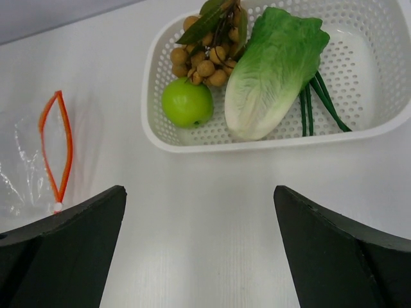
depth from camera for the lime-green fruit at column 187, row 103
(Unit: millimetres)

Around 370 mm.

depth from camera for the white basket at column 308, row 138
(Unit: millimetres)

Around 285 mm.

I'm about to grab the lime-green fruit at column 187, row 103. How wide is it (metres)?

Around 0.078 m.

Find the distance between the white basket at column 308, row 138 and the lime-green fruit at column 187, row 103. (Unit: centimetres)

Around 17.7 cm.

